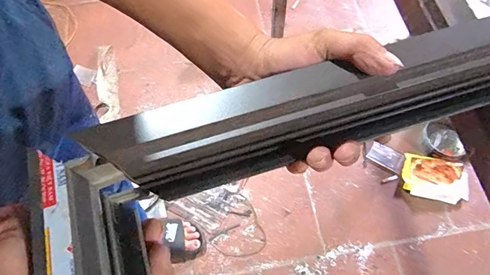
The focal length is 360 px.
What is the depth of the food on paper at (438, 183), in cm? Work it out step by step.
Edges: (400, 174), (468, 187)
Physical size: about 22.4 cm
Size in the image = sqrt((468 - 400)^2 + (187 - 174)^2) = 69 px
Depth = focal length * physical size / size in the image = 360 * 22.4 / 69 = 116.9 cm
